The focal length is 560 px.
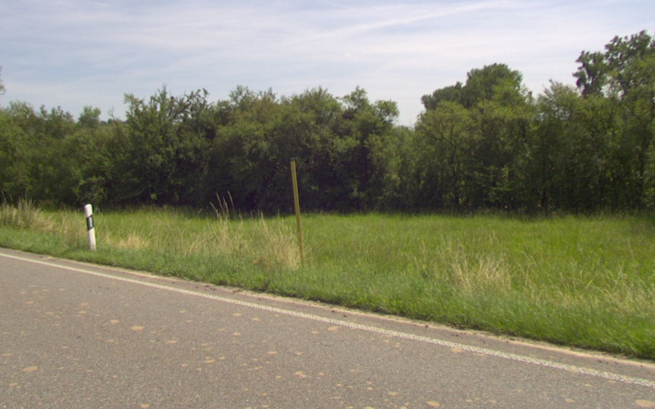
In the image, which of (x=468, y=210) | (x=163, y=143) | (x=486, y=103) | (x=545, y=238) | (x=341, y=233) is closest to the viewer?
(x=545, y=238)

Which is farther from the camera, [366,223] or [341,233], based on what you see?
[366,223]

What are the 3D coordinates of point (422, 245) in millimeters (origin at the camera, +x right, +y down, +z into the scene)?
(2618, 1095, 16058)

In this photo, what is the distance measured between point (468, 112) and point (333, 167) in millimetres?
6949

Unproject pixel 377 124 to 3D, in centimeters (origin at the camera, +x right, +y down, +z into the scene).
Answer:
(246, -385, 2779)

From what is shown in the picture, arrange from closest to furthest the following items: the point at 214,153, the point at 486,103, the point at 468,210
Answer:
the point at 468,210 → the point at 486,103 → the point at 214,153

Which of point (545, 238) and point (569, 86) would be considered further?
point (569, 86)

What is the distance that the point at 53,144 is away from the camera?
36340 millimetres

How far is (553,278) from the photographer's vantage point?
11.2 meters

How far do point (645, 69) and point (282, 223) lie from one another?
1502cm

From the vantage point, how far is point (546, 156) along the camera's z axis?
2365cm

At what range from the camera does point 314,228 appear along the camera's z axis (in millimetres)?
21267

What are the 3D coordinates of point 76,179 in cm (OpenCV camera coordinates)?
(-1492, -142, 3231)

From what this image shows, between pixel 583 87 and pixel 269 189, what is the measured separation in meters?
14.5

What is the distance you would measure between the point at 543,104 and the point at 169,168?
18.6 metres

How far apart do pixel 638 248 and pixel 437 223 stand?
9.50 metres

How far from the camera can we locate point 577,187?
23260 millimetres

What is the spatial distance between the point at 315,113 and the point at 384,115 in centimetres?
352

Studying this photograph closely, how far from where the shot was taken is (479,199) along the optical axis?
81.7ft

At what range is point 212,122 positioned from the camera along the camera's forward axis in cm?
3036

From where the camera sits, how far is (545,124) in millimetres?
23180

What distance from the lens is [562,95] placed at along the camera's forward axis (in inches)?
894

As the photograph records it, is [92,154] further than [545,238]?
Yes
